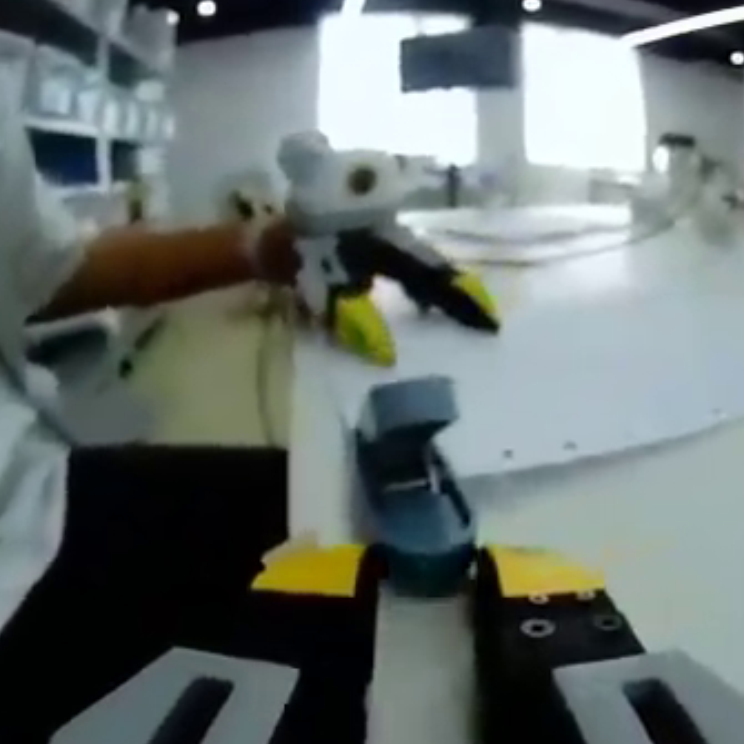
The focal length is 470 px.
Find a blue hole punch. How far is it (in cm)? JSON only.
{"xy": [414, 498], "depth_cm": 12.3}
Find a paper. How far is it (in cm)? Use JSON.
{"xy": [625, 372], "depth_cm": 24.2}
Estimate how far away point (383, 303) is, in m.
0.391
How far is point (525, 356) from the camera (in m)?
0.271
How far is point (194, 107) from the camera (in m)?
3.804
